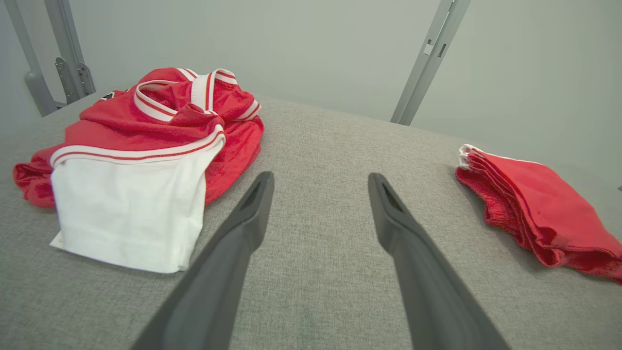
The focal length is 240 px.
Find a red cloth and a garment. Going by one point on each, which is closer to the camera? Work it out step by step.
Red cloth: at (536, 207), depth ≈ 23.2 cm
Garment: at (143, 164), depth ≈ 20.2 cm
Depths: 20.2 < 23.2
Answer: garment
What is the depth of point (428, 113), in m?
0.770
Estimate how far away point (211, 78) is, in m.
0.276
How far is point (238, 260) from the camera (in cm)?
7.2
